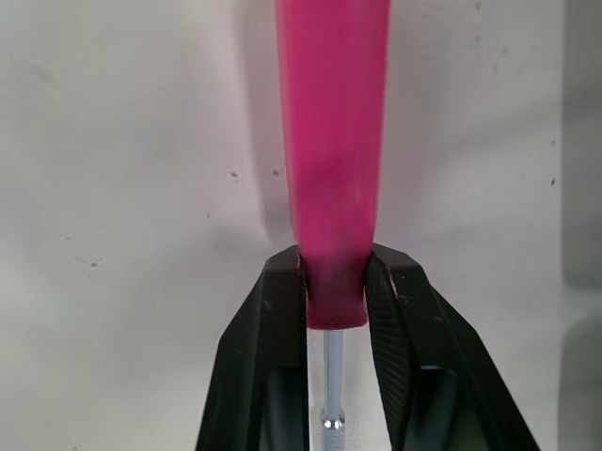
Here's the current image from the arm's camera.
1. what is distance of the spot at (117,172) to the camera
91 millimetres
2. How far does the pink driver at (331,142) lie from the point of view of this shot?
73 millimetres
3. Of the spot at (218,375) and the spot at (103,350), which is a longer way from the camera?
the spot at (103,350)
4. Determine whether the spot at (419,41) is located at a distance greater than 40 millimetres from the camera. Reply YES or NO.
YES
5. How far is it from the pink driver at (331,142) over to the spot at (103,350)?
100 millimetres
